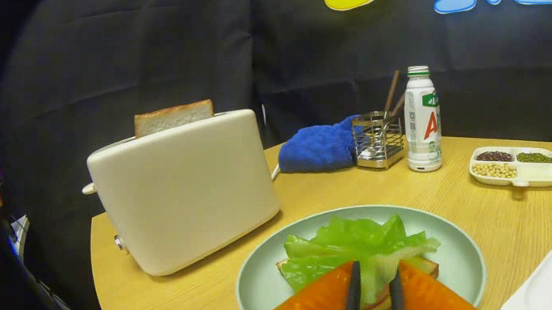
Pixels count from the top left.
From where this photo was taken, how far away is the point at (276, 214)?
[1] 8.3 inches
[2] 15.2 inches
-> 2
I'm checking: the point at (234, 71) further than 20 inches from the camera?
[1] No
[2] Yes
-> 2
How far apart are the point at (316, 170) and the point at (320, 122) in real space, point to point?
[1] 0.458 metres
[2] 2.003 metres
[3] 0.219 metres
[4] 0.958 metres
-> 1
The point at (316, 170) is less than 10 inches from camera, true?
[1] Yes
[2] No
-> 2
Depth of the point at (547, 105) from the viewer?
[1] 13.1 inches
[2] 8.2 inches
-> 1
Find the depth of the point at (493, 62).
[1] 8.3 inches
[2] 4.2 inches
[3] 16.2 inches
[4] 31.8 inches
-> 3
